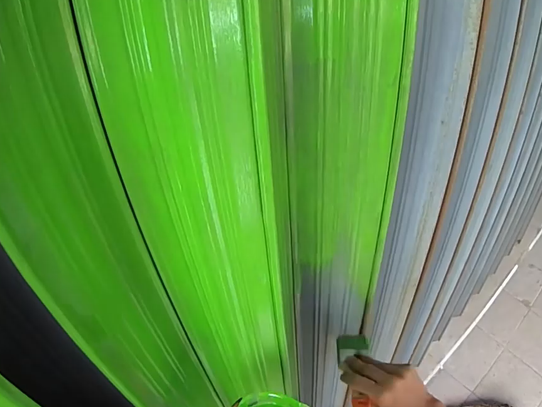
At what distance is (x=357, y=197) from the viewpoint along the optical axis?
40.5 cm

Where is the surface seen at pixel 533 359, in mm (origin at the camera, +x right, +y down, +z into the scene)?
(1115, 642, 1272)

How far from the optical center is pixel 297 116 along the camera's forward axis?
13.90 inches

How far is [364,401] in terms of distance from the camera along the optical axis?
397 mm

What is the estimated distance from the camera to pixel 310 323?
0.567 m

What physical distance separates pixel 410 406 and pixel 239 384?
0.224 meters

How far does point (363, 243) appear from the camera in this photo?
445mm

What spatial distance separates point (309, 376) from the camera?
27.10 inches

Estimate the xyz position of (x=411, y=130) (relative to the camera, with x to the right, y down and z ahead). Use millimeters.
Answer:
(178, -96, 469)

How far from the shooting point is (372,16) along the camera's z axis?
284mm

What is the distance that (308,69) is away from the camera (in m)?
0.323

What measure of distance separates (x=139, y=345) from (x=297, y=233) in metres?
0.219

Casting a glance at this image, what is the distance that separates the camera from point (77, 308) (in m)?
0.221

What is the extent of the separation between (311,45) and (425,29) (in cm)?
16.9

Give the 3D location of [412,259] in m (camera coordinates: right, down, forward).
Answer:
(0.243, 0.094, 0.628)
